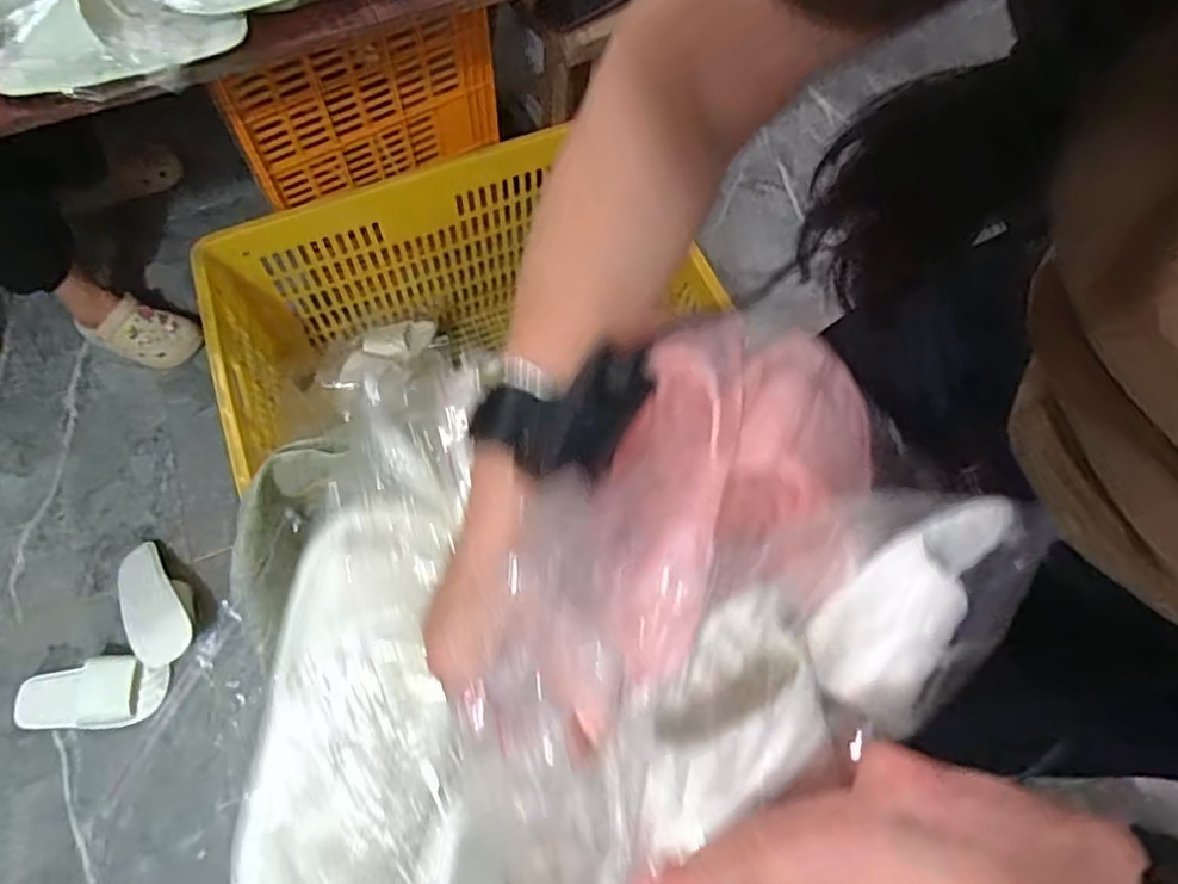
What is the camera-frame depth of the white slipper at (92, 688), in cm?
108.1
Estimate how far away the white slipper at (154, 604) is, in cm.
113.9
